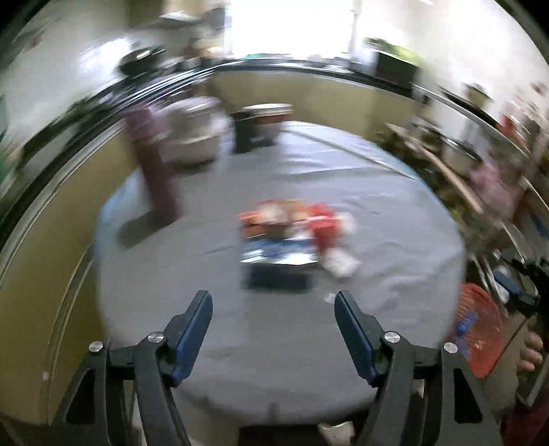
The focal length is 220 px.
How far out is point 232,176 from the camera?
0.49 meters

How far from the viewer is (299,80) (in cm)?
131.5

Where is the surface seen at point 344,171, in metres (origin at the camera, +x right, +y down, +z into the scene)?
(0.181, -0.135, 0.537)

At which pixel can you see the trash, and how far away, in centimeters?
(294, 239), 29.5 centimeters

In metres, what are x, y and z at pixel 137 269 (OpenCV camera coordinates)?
(-0.223, 0.073, 0.300)

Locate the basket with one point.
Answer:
[479,335]

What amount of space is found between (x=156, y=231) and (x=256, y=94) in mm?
1410

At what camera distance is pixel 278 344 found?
0.796 ft

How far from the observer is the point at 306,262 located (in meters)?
0.27

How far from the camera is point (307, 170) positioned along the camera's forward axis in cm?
52.2

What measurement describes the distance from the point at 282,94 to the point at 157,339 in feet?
5.43

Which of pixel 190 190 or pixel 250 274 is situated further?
pixel 190 190

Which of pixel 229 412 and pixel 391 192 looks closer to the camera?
pixel 229 412

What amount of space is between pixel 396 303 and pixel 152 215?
0.47 m

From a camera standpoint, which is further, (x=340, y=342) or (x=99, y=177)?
(x=99, y=177)

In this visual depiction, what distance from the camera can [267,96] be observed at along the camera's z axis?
1.41 meters

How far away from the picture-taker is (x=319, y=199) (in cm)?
44.6

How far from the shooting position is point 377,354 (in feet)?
0.21

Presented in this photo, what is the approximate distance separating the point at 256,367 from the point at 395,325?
205 mm
